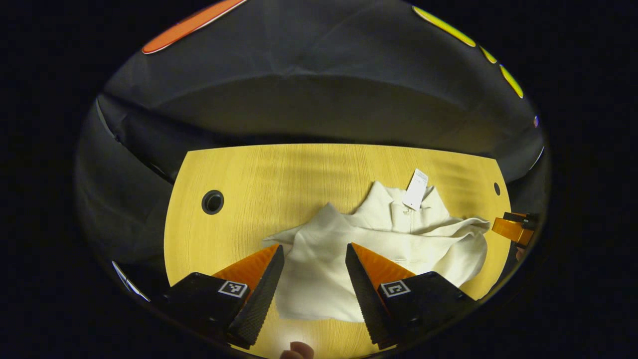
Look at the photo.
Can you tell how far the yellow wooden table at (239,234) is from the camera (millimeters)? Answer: 226
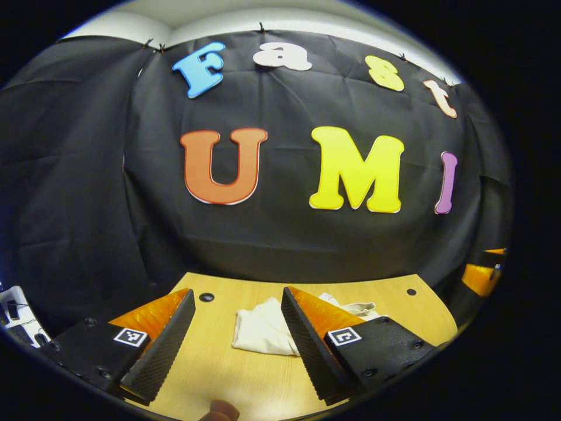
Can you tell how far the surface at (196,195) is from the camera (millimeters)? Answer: 618
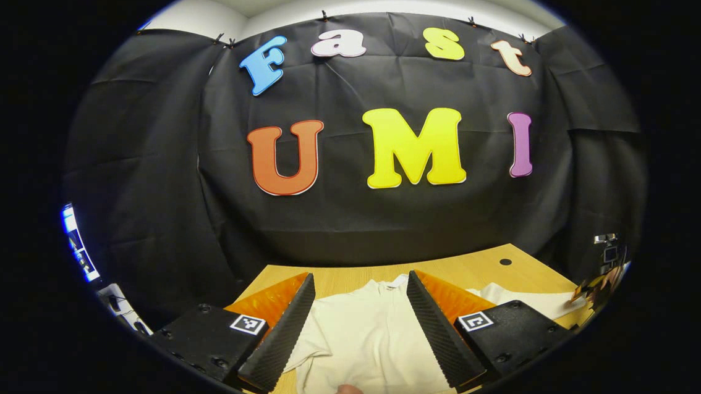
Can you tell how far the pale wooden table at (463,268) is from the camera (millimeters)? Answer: 600
